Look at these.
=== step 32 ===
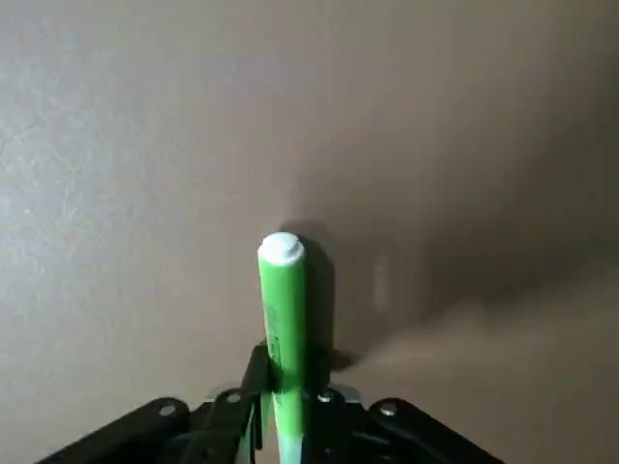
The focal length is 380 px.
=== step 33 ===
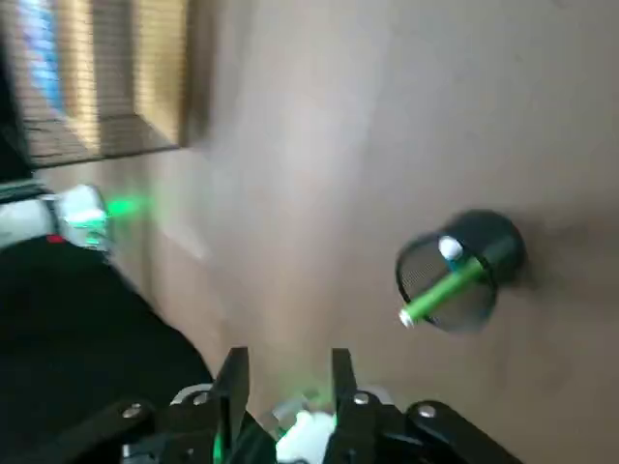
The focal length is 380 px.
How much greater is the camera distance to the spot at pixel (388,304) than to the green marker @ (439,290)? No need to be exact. 171 mm
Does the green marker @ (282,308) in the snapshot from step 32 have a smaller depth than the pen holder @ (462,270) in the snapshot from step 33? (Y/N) Y
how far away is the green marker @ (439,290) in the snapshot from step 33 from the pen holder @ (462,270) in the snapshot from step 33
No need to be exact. 29 mm
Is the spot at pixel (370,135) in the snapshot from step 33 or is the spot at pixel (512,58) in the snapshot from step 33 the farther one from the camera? the spot at pixel (370,135) in the snapshot from step 33
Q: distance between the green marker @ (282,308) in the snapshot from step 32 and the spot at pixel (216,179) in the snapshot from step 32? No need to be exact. 48 mm
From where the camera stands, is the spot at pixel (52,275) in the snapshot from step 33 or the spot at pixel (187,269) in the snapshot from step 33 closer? the spot at pixel (187,269) in the snapshot from step 33
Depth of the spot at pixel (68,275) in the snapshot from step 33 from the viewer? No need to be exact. 1159 mm
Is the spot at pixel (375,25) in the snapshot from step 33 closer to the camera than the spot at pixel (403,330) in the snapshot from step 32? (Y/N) N
